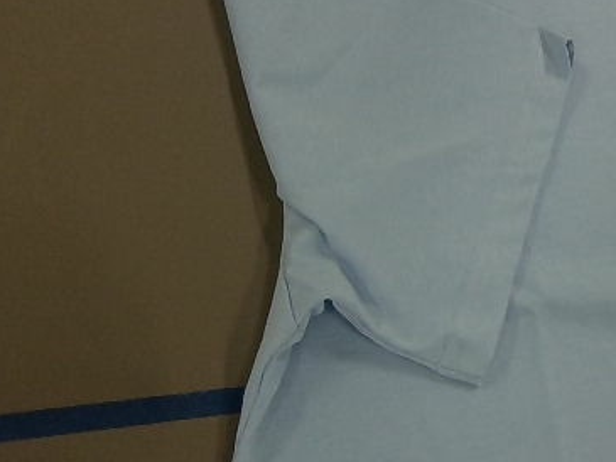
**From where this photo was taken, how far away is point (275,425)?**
31.0 cm

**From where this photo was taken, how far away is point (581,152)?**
36.8 cm

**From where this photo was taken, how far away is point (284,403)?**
31.3 cm

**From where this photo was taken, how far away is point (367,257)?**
33.4 cm

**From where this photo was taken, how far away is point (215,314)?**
32.4 cm

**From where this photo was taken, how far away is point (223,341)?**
32.0 cm

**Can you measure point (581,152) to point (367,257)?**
12.3 cm

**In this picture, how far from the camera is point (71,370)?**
30.9 cm

